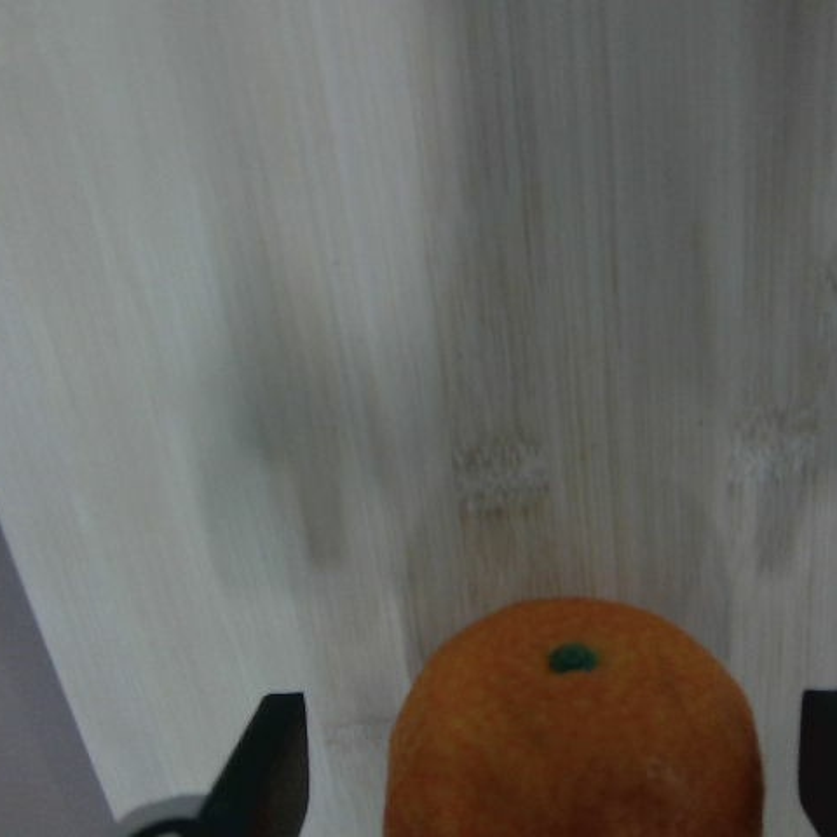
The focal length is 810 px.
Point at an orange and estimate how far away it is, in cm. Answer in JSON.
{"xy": [567, 715], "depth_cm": 13.5}
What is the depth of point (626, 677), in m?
0.14
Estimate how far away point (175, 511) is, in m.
0.17
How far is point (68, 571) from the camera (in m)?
0.17
